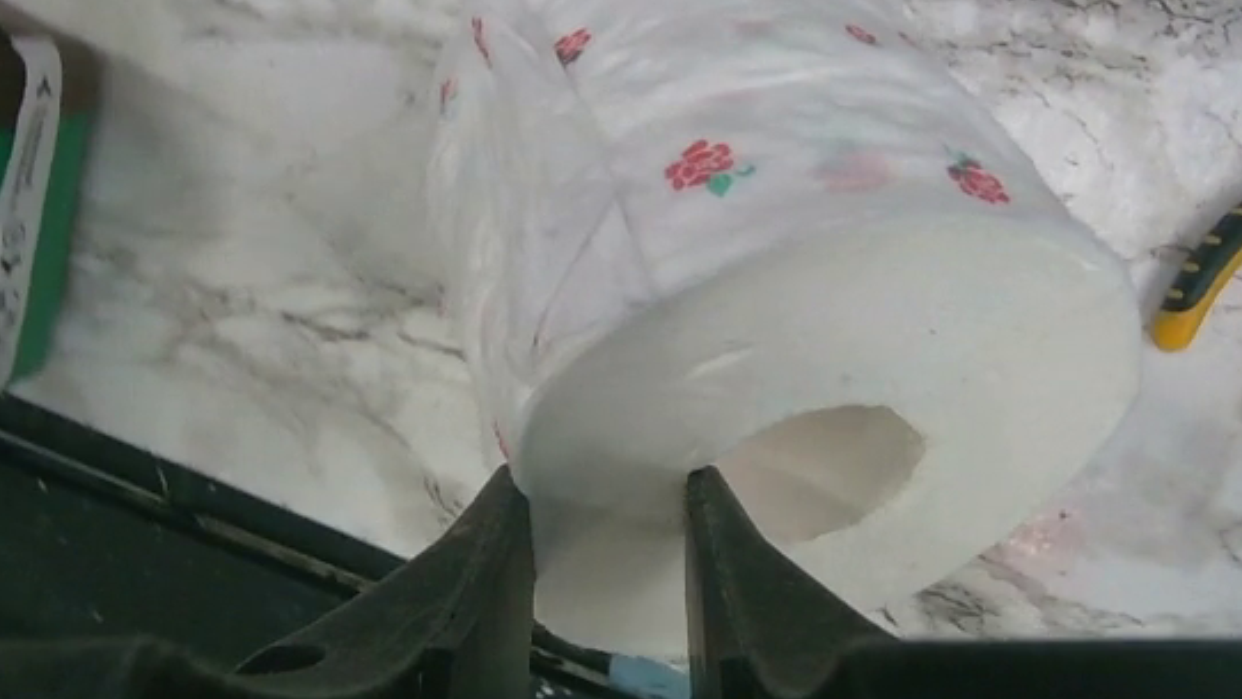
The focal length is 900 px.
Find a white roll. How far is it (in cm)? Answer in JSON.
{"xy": [750, 248], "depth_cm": 10.5}
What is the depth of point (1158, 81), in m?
0.269
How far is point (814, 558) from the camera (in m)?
0.157
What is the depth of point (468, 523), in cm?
11.4
